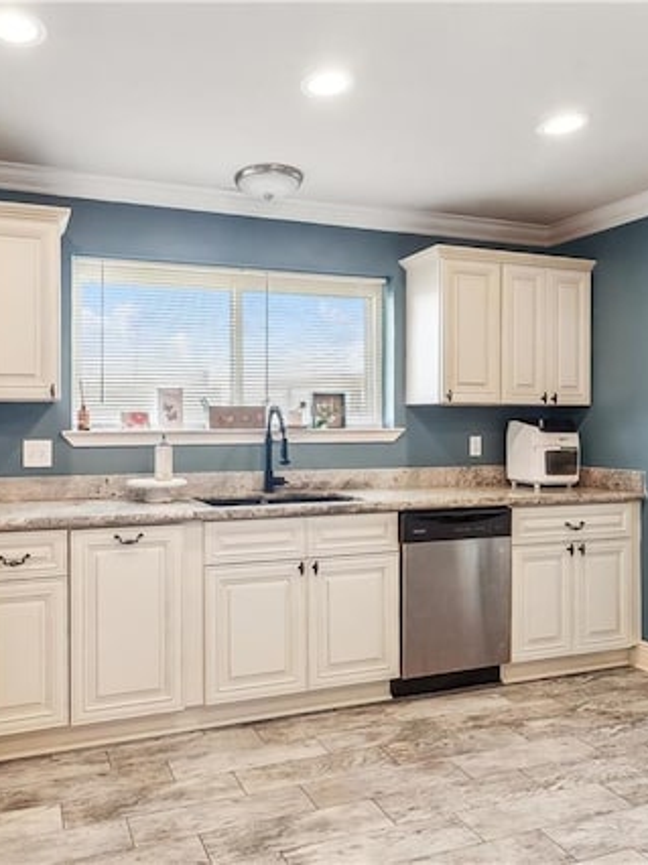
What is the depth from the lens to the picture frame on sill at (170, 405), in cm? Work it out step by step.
Opposite edges: (170, 387), (170, 429)
True span across the view ≈ 21.3 cm
Apparent span = 429 − 387 = 42 px
Focal length ≈ 660 px
Distance = focal length × true span / apparent span = 660 × 21.3 / 42 = 334.7 cm
